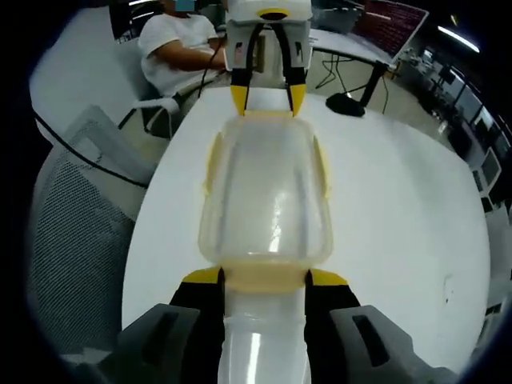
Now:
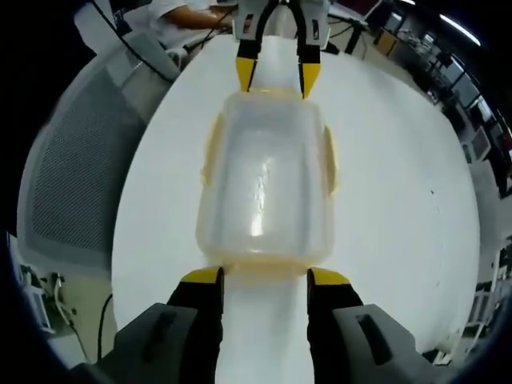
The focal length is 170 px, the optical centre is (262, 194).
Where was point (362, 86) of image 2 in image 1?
[395, 176]
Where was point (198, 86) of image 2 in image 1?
[174, 212]
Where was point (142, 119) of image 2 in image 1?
[119, 240]
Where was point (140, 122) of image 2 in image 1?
[118, 243]
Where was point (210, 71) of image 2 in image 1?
[191, 177]
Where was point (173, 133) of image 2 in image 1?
[154, 294]
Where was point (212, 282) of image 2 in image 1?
on the gripper
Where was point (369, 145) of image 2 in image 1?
[391, 292]
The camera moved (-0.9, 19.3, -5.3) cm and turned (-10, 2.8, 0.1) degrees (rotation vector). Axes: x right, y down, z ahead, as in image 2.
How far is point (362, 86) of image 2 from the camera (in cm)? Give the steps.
Same point in image 1: (395, 176)
Lens distortion: too large to triangulate
Estimated depth ≈ 30.4 cm
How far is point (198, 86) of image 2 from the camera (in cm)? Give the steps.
Same point in image 1: (174, 212)
Lens distortion: too large to triangulate
Estimated depth ≈ 25.7 cm
